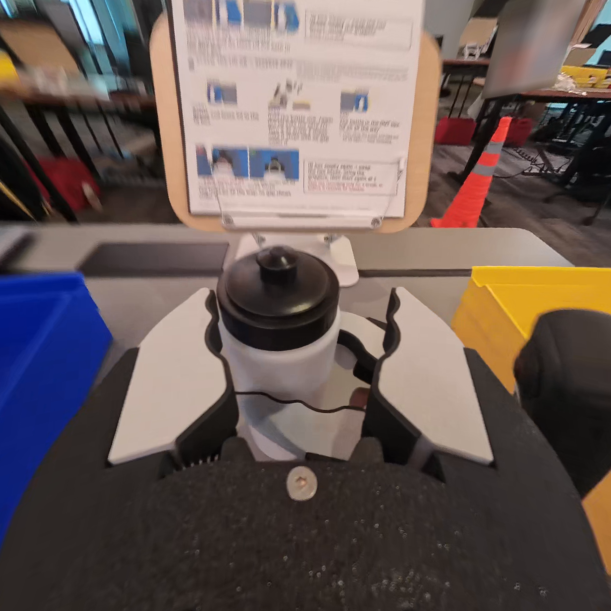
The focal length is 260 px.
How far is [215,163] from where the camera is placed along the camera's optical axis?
0.316 m

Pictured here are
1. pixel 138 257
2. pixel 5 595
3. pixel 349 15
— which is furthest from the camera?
pixel 138 257

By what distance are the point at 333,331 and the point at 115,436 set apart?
0.324 feet

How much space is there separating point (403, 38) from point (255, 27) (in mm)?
172

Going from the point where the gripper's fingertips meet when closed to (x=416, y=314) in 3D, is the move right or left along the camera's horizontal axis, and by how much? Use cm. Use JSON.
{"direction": "right", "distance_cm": 4.5}

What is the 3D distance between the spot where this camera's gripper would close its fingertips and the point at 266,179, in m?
0.241

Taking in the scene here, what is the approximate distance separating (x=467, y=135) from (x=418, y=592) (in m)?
4.764

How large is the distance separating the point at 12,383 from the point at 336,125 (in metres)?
0.407

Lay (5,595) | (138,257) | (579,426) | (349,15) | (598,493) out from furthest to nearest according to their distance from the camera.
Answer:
(138,257), (349,15), (598,493), (579,426), (5,595)

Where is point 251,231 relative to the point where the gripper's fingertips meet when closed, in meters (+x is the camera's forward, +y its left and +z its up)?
(0.199, 0.071, 0.089)

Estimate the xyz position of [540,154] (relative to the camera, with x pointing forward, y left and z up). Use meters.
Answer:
(3.071, -2.812, 1.805)

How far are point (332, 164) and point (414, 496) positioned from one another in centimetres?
35.5

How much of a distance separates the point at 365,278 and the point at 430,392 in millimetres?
403

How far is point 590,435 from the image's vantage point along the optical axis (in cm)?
8.4

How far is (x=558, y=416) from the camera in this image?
8.6 centimetres

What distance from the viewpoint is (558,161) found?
3161mm

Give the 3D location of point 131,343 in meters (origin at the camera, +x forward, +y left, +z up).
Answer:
(0.344, 0.234, -0.051)

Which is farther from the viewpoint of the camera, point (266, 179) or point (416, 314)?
point (266, 179)

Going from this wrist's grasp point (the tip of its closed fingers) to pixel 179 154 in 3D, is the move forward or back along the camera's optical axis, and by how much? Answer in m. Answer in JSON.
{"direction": "forward", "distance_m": 0.169}

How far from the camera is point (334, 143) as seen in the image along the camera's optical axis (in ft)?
1.060

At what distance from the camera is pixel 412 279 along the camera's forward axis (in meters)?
0.463

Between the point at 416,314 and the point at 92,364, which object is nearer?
the point at 416,314

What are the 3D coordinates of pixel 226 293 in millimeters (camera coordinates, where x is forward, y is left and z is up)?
(125, 39, 6)

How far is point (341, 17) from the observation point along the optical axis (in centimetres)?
29.1

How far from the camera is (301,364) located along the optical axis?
130mm

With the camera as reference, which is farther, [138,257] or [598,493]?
[138,257]

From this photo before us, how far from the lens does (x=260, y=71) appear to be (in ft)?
0.974
